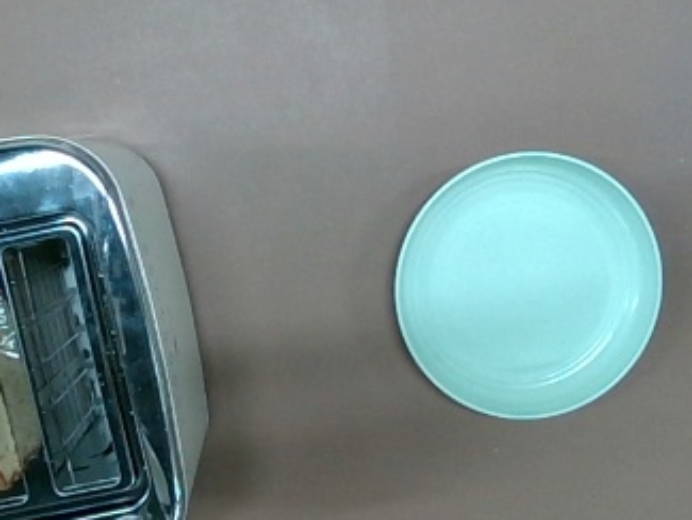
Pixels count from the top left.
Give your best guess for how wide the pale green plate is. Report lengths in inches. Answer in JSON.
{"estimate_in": 7.8}

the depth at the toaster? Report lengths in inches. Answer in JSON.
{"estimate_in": 17.1}

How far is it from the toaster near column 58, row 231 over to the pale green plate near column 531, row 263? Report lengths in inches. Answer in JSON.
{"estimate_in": 14.0}

